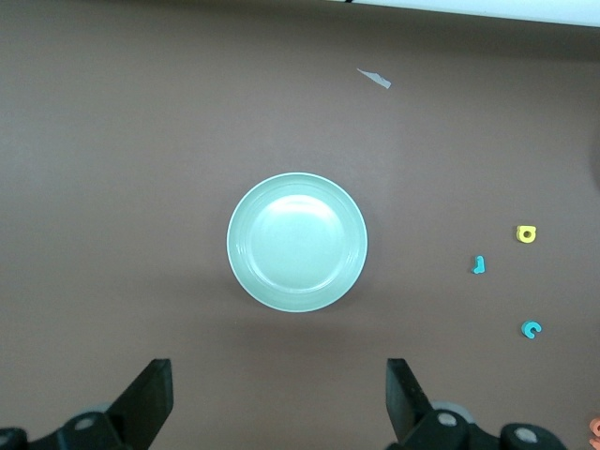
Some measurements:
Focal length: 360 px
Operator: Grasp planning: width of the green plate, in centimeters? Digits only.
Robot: 19.7
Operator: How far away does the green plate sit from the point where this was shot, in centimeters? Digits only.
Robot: 52.9
